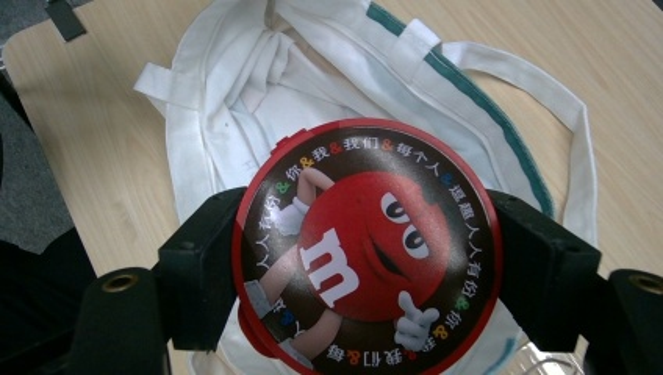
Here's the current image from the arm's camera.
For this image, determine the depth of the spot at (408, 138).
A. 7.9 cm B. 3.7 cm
A. 7.9 cm
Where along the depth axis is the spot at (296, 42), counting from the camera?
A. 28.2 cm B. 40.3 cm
A. 28.2 cm
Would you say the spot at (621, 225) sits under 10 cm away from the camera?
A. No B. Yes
A. No
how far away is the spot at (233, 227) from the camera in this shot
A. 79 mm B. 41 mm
A. 79 mm
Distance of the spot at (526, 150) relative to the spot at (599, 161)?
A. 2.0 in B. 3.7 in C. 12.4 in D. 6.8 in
D. 6.8 in
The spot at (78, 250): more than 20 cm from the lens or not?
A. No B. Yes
B. Yes
